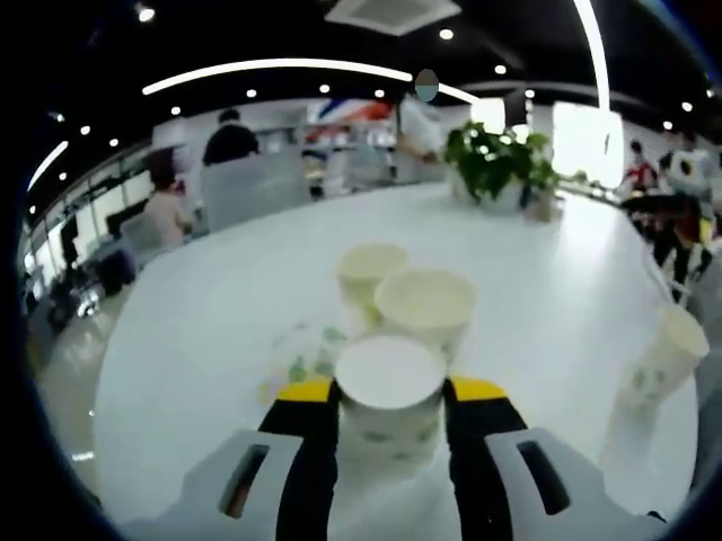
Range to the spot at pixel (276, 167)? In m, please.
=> 0.841
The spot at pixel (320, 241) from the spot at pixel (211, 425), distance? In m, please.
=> 0.428
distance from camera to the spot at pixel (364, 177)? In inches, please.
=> 97.6
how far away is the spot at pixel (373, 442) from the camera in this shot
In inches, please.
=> 3.9
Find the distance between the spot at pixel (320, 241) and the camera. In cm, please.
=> 51.3
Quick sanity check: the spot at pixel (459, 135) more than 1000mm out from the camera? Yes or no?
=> no
